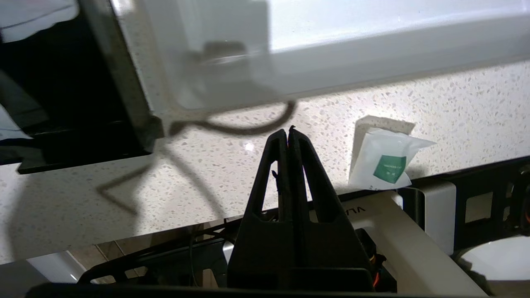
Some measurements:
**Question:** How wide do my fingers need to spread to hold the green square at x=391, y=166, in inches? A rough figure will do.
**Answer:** 1 inch

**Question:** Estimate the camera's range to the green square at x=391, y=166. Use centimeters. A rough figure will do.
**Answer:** 26 centimeters

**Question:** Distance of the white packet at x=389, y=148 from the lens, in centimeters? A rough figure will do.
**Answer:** 26 centimeters

